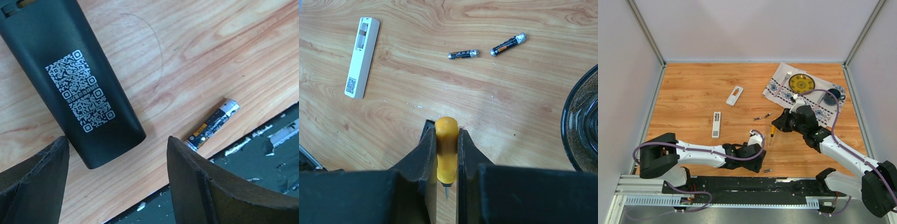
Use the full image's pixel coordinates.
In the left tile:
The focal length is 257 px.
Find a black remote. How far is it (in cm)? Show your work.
Pixel: (66, 54)
Endpoints: (24, 70), (90, 27)
Apparent span = √((90 − 24)² + (70 − 27)²) = 79 px
True span ≈ 3.8 cm
Depth = focal length × true span ÷ apparent span = 257 × 3.8 ÷ 79 = 12.4 cm
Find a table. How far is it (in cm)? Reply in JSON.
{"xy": [249, 25], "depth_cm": 15.6}
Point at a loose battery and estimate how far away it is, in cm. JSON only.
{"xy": [212, 125], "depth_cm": 16.2}
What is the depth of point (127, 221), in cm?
18.0
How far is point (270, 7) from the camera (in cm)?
15.6
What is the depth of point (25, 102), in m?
0.14
